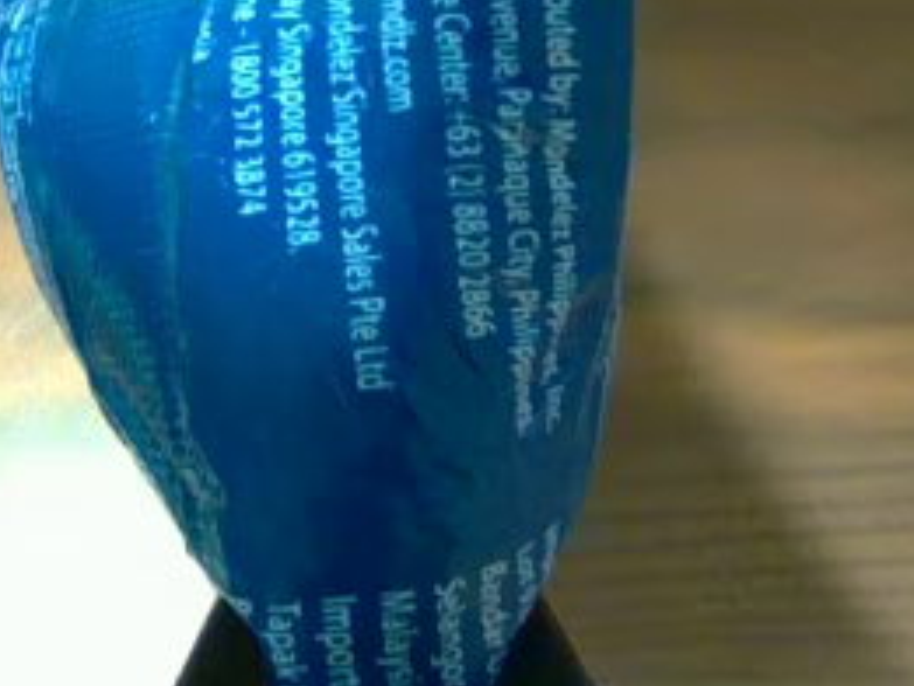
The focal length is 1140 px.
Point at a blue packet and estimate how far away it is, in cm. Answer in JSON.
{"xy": [309, 57], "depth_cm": 6.5}
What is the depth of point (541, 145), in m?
0.07
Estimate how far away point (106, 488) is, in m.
0.18
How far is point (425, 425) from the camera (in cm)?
6.6
